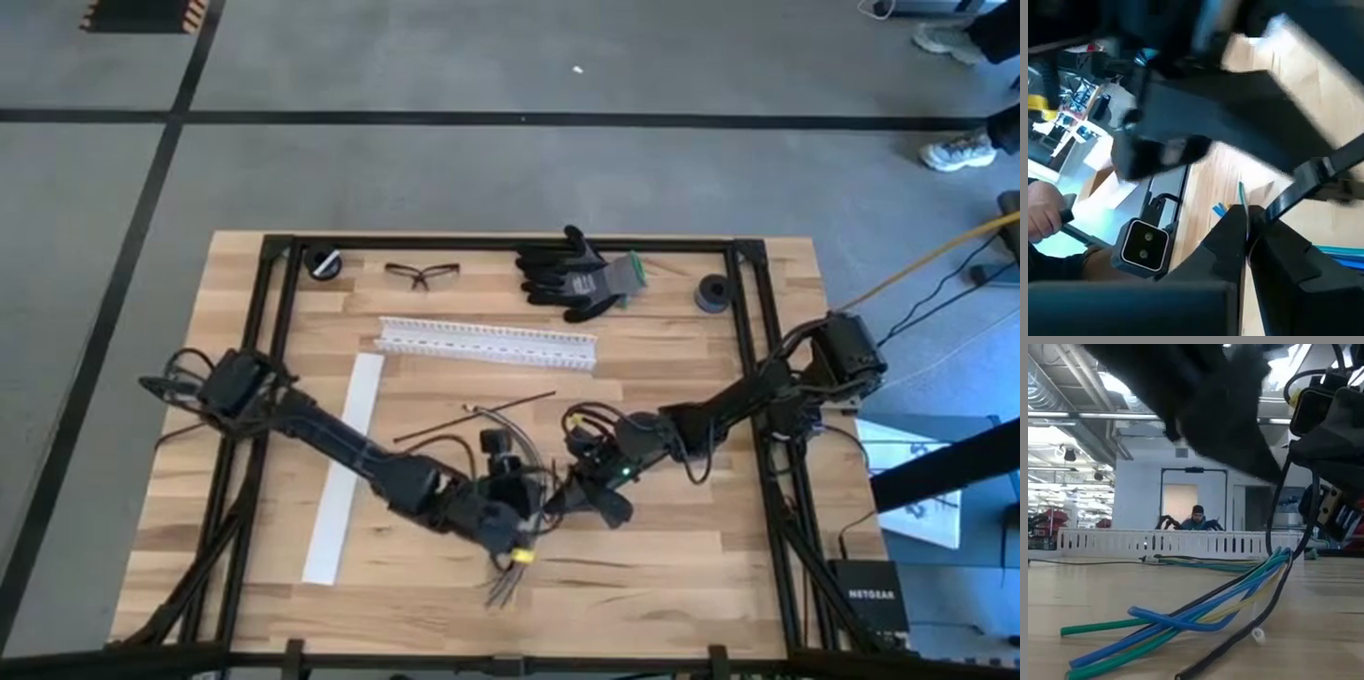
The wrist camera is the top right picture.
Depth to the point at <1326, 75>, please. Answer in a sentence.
The point at <1326, 75> is at a depth of 0.245 meters.
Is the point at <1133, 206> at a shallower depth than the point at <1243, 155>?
no
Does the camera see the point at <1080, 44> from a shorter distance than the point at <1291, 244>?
no
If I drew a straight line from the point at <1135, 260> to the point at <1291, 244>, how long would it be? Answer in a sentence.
The distance from the point at <1135, 260> to the point at <1291, 244> is 0.244 meters.
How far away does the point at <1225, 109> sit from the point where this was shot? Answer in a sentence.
In camera coordinates, the point at <1225, 109> has a depth of 0.091 meters.
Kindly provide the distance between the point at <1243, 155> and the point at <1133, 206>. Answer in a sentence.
The point at <1243, 155> and the point at <1133, 206> sit about 2.295 meters from each other.
